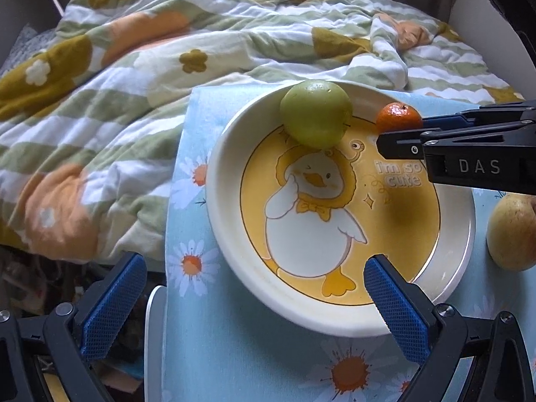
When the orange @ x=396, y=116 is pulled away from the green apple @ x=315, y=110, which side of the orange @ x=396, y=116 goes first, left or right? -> Right.
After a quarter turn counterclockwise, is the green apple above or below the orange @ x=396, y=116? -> Below.
